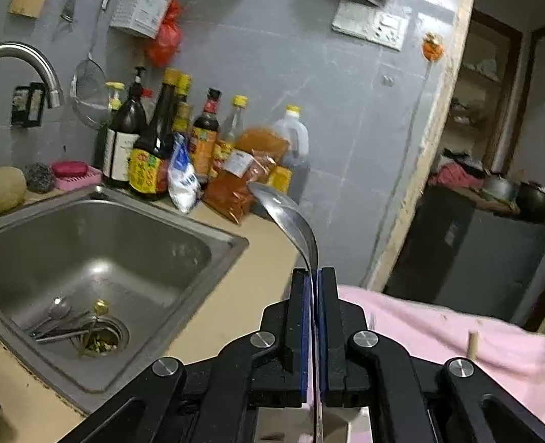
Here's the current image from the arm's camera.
Measured from the camera, the surface at x=128, y=29 is 21 inches away.
From the camera, the surface at x=467, y=220 is more distant than the surface at x=397, y=364 by 38 inches.
Looking at the surface at x=43, y=226 and the surface at x=197, y=112, what sits nearer the lens is the surface at x=43, y=226.
Looking through the camera, the surface at x=92, y=54 is about 20 inches away.
A string stretched from the surface at x=409, y=133 to the surface at x=397, y=364 would measure 28 inches.
The direct distance between the surface at x=92, y=54 and the surface at x=467, y=220 works out to 51 inches.
